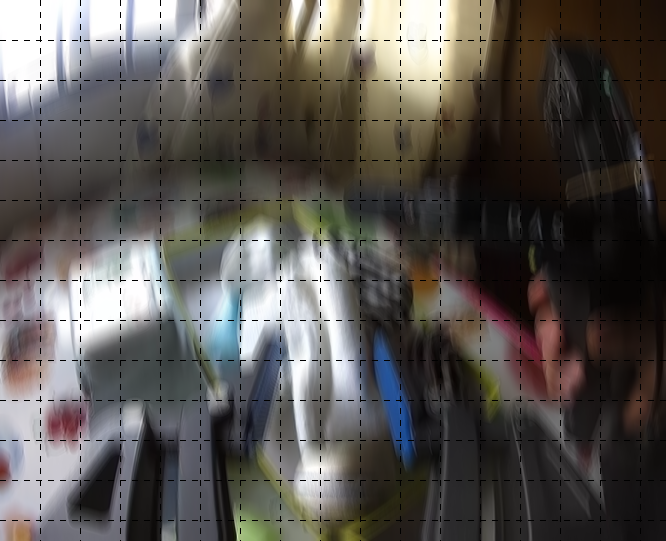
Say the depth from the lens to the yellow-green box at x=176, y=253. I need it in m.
Roughly 0.258 m from the viewpoint.
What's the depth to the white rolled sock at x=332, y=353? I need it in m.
Around 0.130 m.
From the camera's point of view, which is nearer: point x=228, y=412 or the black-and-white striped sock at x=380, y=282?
Point x=228, y=412 is closer.
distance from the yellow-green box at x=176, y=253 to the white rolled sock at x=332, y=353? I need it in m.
Best guess: 0.208 m.
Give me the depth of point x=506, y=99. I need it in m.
Estimated at 0.673 m.
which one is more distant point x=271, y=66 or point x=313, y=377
Point x=271, y=66 is further.
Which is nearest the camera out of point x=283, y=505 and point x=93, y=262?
That's point x=283, y=505.
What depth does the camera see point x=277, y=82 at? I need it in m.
0.446 m from the camera.
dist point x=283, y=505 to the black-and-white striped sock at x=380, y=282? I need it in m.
Roughly 0.157 m in a straight line.
